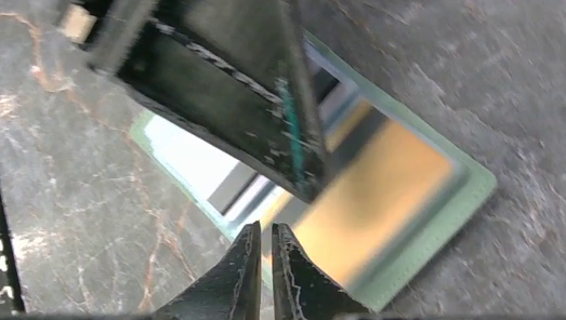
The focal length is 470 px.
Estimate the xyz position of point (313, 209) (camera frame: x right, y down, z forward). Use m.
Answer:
(0.014, 0.023, 0.220)

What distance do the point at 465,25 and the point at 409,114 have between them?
51mm

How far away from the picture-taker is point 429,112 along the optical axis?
22.2 centimetres

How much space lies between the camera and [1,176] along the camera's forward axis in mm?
280

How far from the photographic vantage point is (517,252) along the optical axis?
0.203 meters

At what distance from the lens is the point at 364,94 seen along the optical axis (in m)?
0.224

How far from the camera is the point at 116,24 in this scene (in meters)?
0.137

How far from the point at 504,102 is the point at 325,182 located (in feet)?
0.351

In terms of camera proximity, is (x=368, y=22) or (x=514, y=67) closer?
(x=514, y=67)

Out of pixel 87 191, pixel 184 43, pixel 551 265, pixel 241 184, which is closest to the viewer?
pixel 184 43

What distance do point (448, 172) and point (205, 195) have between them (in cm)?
11.9

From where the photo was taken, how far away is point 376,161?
21.5 cm

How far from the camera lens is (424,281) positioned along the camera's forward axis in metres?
0.210

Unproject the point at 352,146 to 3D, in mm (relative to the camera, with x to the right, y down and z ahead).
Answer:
(32, -6, 219)

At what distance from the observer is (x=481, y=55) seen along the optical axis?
0.220 meters

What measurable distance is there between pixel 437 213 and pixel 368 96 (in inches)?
2.46

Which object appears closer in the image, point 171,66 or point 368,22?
point 171,66

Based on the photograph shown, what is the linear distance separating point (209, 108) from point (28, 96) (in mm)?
187

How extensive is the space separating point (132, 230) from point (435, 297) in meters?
0.158

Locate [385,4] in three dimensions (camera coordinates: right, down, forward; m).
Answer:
(0.051, -0.077, 0.236)

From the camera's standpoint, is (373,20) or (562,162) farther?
(373,20)

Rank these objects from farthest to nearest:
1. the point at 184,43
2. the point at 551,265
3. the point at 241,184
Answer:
the point at 241,184
the point at 551,265
the point at 184,43

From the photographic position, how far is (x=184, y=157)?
0.248 m
